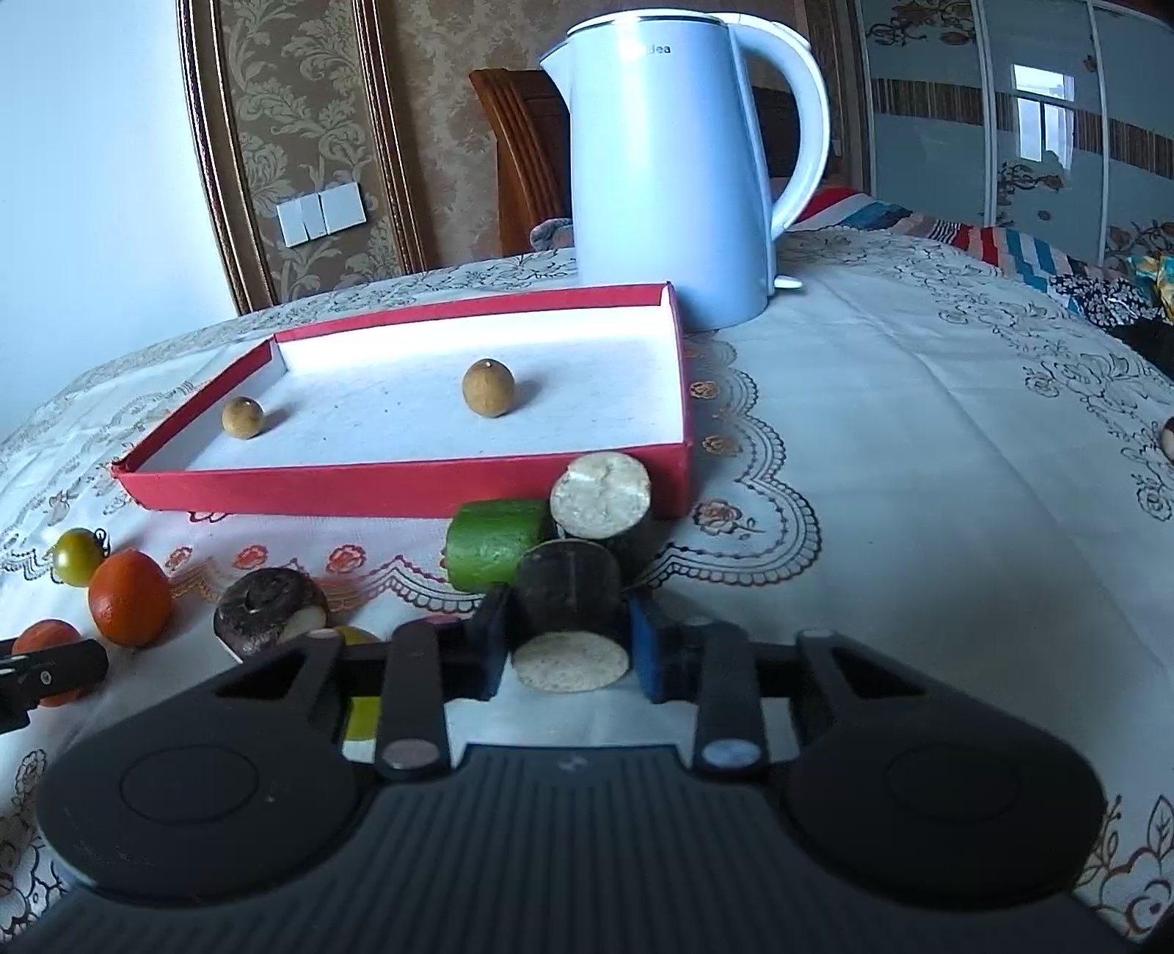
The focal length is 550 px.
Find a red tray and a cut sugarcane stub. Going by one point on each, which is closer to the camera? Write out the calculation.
Red tray: pixel (373, 428), depth ~ 30.6 cm
Cut sugarcane stub: pixel (601, 498), depth ~ 18.0 cm
Depths: 18.0 < 30.6
Answer: cut sugarcane stub
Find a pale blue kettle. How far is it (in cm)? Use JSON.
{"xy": [670, 190], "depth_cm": 33.5}
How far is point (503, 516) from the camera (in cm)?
18.0
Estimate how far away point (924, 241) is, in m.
0.58
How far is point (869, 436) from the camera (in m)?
0.24
